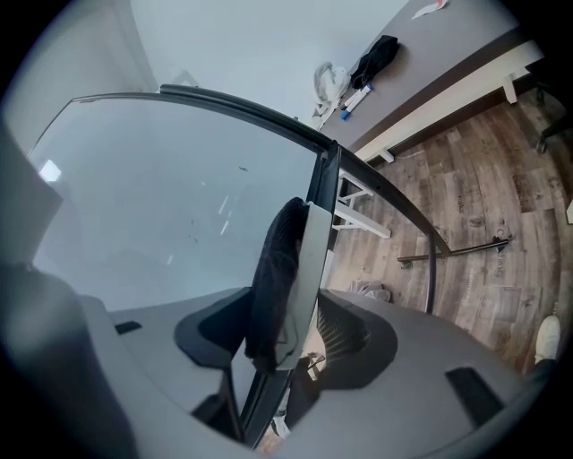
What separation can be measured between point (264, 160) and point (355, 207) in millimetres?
1355

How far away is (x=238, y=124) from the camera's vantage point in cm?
16.3

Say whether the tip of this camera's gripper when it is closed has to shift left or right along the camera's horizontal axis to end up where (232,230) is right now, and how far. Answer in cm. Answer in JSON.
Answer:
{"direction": "left", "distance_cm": 4.8}

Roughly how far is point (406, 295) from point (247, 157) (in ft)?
3.21

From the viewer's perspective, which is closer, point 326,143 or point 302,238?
point 302,238

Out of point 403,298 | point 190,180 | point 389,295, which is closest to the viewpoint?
point 190,180

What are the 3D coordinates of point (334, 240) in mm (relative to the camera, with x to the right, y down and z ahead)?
(507, 168, 1422)

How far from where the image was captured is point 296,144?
7.33 inches

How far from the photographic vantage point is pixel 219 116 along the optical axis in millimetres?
156

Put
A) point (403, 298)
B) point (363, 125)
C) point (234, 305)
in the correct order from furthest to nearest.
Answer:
point (403, 298)
point (363, 125)
point (234, 305)

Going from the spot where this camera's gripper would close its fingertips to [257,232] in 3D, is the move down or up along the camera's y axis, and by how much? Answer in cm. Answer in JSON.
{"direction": "up", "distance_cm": 4.5}

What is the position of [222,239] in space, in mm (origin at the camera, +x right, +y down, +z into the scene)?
(-63, 14, 124)

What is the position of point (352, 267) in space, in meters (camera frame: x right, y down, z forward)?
(0.552, 0.362, 1.066)

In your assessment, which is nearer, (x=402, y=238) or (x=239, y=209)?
(x=239, y=209)

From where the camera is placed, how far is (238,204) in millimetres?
137

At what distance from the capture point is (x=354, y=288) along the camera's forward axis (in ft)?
2.50

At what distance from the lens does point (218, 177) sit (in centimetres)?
13.7

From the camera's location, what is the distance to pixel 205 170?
0.440 feet

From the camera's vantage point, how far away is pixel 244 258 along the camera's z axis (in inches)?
4.97

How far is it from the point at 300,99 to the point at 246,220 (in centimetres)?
118.0

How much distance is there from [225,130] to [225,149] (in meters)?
0.04

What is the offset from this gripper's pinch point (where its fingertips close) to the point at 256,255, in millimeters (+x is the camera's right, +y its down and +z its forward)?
(-24, -23, 24)

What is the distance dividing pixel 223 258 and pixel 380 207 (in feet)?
4.07

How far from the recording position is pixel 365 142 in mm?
253

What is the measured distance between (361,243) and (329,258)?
394mm

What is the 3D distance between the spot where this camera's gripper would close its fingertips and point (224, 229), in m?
0.08
